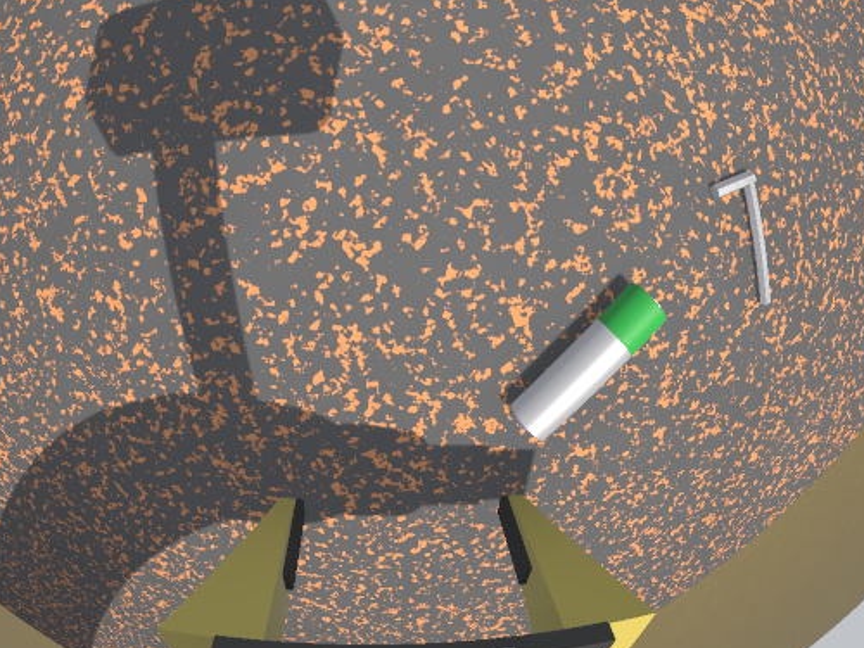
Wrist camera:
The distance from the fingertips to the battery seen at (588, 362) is 69mm.
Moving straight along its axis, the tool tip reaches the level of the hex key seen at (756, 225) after 6mm.
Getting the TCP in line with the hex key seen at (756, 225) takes 107mm right and 93mm up.
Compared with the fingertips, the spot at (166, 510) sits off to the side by 87mm left.
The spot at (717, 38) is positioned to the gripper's right.
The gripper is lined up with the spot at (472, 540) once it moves 28mm right and 30mm down.
